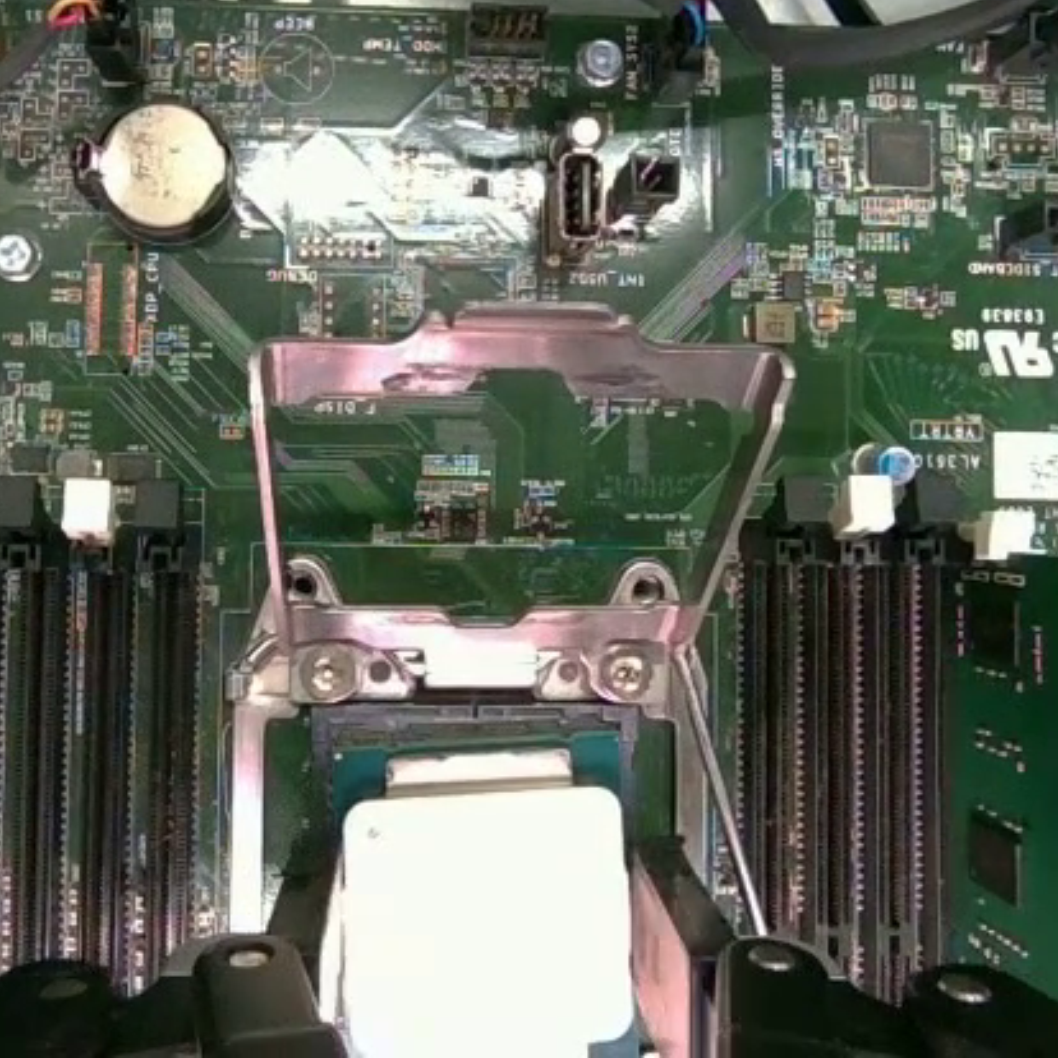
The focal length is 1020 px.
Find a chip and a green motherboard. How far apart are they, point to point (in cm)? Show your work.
Chip: at (898, 144), depth ≈ 17.2 cm
Green motherboard: at (982, 254), depth ≈ 17.2 cm
Difference across the image ≈ 2.4 cm
Depth difference = 17.2 − 17.2 = 0.0 cm
Total distance = √(difference across the image² + depth difference²) = √(2.4² + 0.0²) = 2.4 cm
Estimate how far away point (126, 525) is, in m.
0.150
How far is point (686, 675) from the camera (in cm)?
16.0
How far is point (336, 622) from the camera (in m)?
0.159
